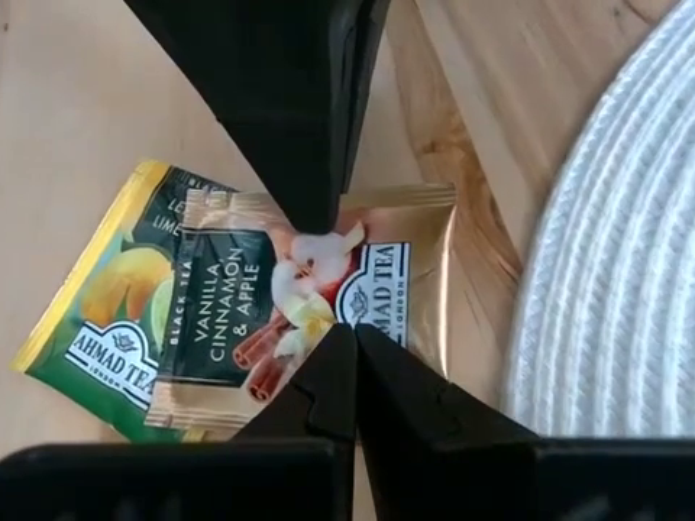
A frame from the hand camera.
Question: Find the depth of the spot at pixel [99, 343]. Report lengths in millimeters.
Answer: 108 millimeters, roughly.

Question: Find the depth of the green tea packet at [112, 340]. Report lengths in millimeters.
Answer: 107 millimeters, roughly.

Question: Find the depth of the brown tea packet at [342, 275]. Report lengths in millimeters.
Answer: 105 millimeters, roughly.

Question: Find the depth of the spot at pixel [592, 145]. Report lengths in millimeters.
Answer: 101 millimeters, roughly.

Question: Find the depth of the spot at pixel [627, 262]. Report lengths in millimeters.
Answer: 92 millimeters, roughly.

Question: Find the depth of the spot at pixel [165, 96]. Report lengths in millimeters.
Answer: 136 millimeters, roughly.

